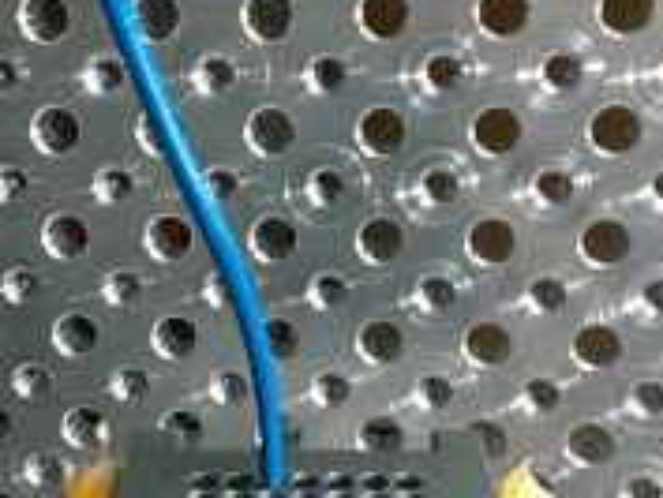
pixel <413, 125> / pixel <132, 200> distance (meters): 0.054
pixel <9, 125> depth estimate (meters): 0.210
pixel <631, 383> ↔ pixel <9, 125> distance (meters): 0.126
